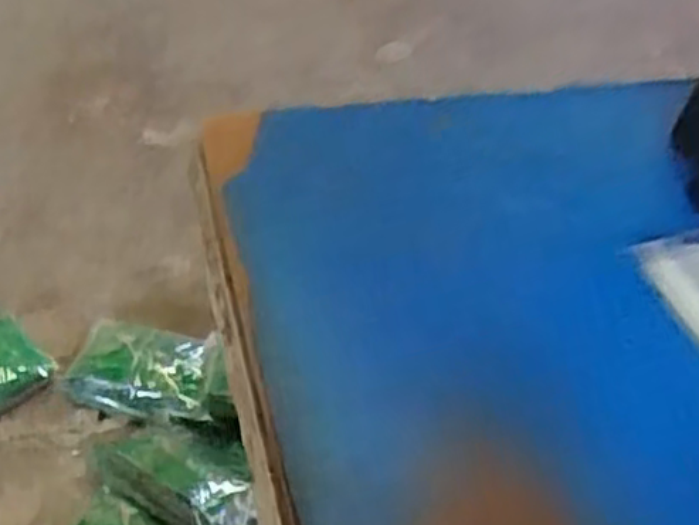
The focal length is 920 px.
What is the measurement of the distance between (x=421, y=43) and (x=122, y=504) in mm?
1186

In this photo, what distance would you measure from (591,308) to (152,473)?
762 mm

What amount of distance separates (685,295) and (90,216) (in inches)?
50.33

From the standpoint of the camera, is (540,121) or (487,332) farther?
(540,121)

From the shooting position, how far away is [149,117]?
187.0cm

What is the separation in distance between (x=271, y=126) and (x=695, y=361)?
33.2 cm

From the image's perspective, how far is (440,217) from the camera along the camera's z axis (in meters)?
0.696

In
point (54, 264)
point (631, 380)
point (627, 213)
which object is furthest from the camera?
point (54, 264)

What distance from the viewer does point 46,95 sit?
6.219 feet

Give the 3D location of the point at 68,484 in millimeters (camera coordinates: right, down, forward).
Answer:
(-429, 340, 1344)

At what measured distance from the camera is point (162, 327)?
150.7 centimetres

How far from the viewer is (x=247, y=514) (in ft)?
4.029

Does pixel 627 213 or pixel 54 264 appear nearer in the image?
pixel 627 213

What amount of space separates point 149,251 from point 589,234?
111.9cm

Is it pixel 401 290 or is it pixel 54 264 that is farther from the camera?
pixel 54 264

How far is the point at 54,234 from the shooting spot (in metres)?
1.718

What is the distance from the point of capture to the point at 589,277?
2.262 feet

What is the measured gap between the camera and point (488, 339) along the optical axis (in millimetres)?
657

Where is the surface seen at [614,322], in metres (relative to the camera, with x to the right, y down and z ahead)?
(0.171, 0.044, 0.672)

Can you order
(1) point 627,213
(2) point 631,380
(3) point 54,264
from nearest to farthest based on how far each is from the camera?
(2) point 631,380 → (1) point 627,213 → (3) point 54,264

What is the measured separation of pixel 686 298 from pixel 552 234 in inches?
3.75

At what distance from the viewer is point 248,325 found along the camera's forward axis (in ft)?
2.079

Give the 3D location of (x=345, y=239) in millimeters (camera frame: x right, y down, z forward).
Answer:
(-6, -15, 670)
